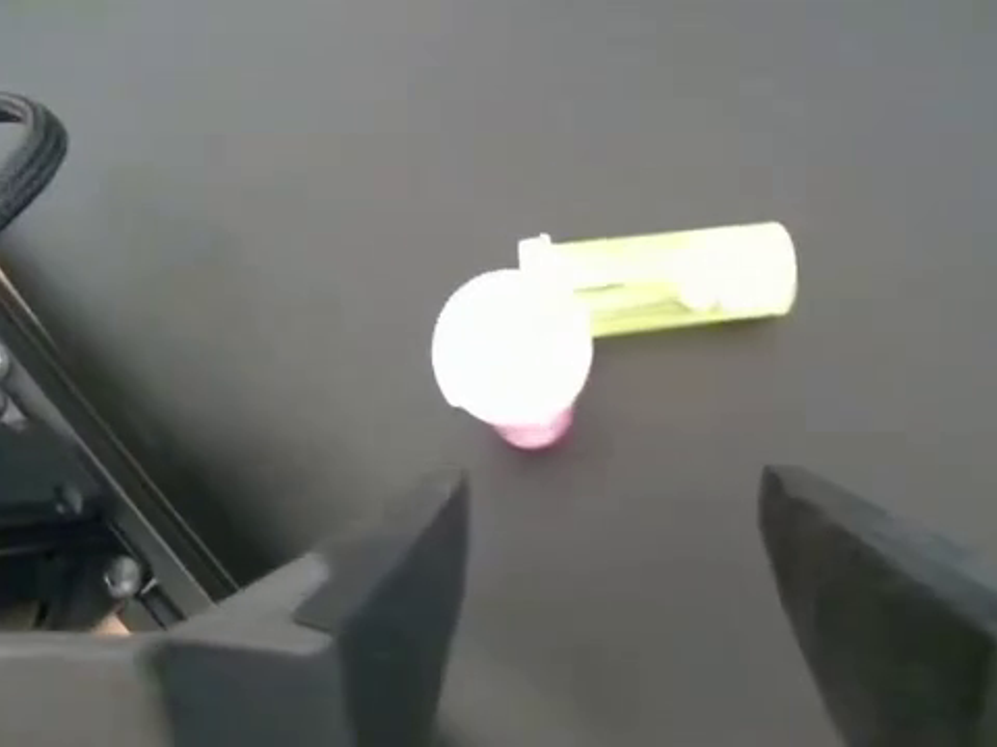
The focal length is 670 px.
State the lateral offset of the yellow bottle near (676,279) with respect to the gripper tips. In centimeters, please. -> The lateral shift required before the jaws line up with the yellow bottle near (676,279) is 2.1 centimeters to the right.
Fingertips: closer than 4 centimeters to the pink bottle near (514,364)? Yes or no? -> yes
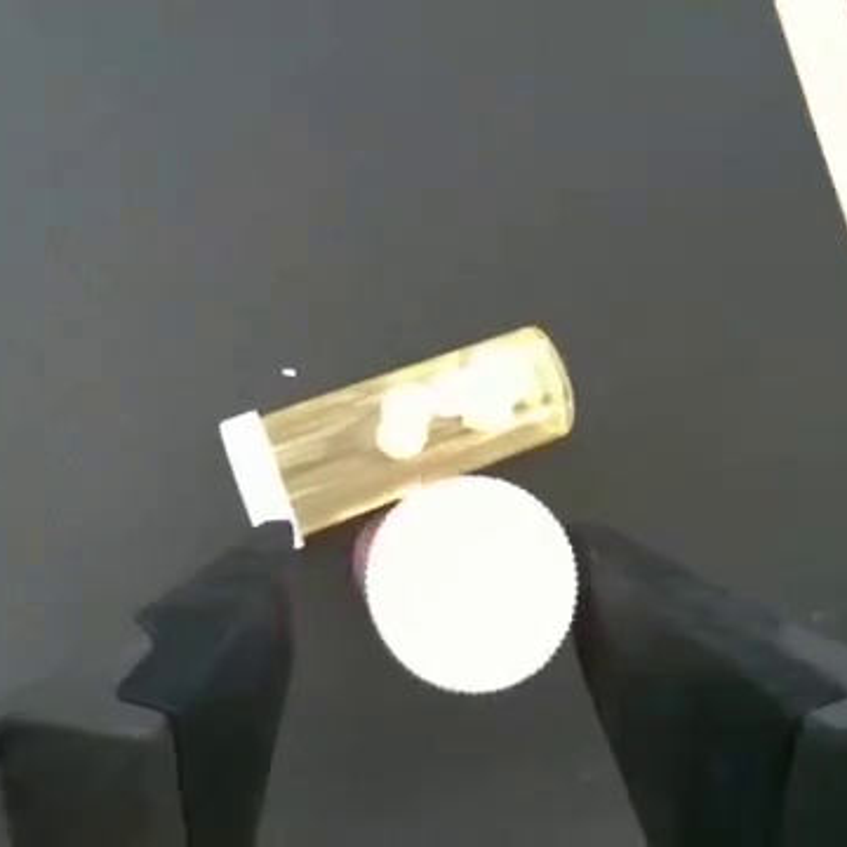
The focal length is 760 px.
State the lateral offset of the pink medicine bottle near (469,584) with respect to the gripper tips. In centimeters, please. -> The lateral shift required before the jaws line up with the pink medicine bottle near (469,584) is 0.5 centimeters to the right.
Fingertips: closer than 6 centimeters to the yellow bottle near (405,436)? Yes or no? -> yes
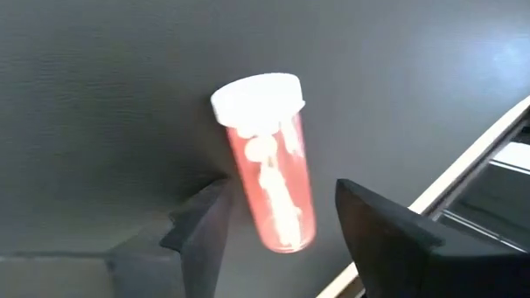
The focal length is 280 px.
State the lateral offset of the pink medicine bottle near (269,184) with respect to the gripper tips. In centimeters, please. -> The lateral shift required before the jaws line up with the pink medicine bottle near (269,184) is 0.4 centimeters to the left.
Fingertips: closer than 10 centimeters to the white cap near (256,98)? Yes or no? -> yes
